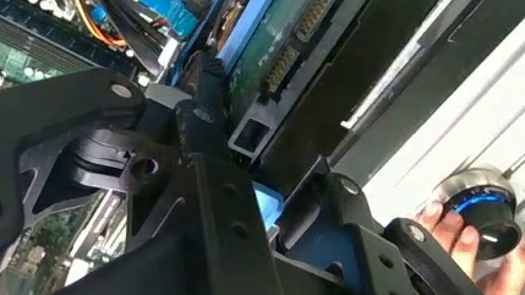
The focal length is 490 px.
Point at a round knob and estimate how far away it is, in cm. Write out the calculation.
Location: (482, 207)
Endpoints: (460, 171), (512, 249)
Span in pixels = √((512 - 460)² + (249 - 171)²) = 94 px
Physical span ≈ 7.6 cm
Distance from the camera = focal length · physical span / span in pixels = 490 · 7.6 / 94 = 39.6 cm
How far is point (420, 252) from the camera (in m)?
0.111
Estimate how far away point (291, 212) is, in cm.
12.5
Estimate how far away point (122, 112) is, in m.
0.108
